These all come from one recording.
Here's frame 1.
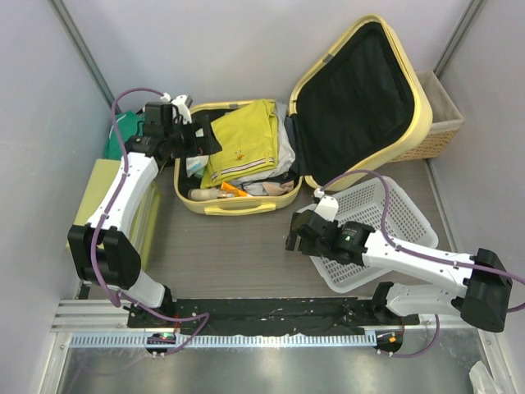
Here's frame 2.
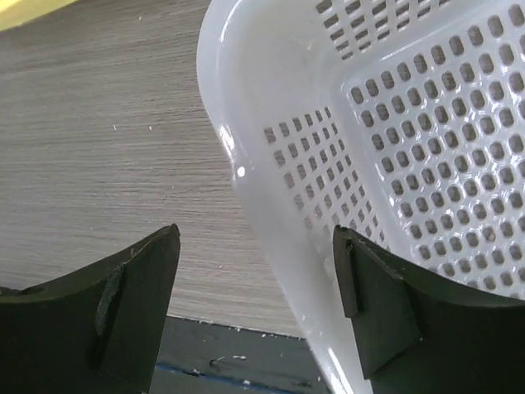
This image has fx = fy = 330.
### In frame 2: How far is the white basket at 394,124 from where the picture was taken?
20.2 cm

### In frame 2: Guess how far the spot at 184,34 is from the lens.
22.9 cm

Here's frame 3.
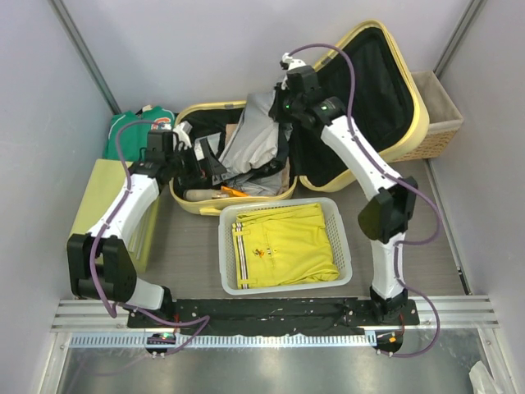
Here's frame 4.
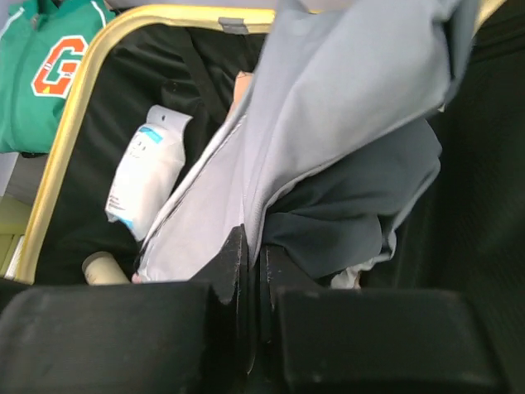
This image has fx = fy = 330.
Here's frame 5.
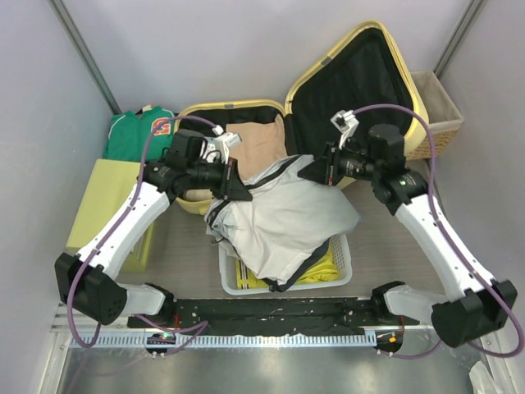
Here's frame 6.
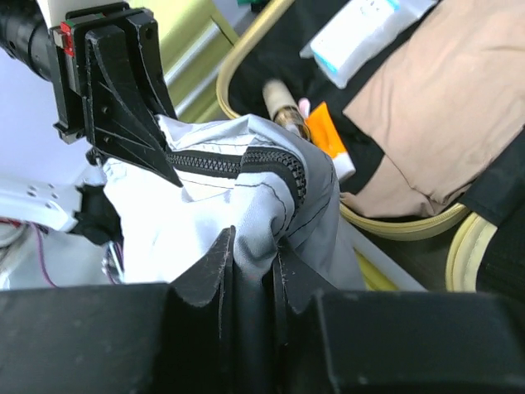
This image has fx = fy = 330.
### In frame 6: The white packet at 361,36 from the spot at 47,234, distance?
85.5 cm

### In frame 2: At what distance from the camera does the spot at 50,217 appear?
31.9 cm

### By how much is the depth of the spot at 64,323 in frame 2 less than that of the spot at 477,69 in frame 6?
32.7 cm

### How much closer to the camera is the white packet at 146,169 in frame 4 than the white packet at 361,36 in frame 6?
6.6 cm

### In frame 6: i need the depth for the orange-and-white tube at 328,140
42.4 cm

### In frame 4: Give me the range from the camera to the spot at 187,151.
42.2 cm

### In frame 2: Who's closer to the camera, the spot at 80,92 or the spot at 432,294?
the spot at 432,294

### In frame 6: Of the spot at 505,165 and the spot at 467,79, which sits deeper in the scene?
the spot at 467,79

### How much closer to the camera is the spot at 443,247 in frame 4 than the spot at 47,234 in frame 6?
58.7 cm

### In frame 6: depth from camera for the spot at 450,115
38.4 cm

